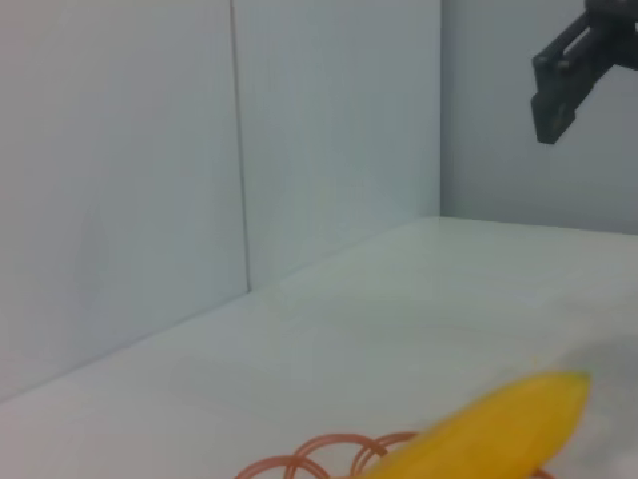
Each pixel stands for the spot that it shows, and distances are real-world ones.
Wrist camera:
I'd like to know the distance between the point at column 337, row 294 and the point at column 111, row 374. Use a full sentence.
In the real scene, the point at column 337, row 294 and the point at column 111, row 374 are separated by 21.7 cm, point to point.
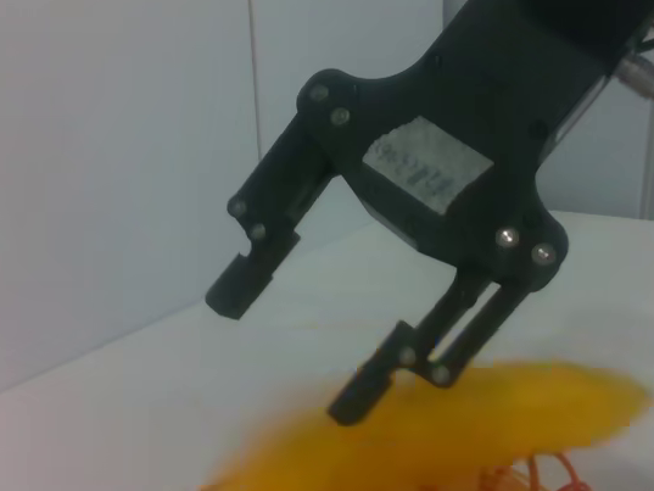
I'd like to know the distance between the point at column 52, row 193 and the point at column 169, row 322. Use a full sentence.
In the real scene, the point at column 52, row 193 and the point at column 169, row 322 are separated by 14.4 cm, point to point.
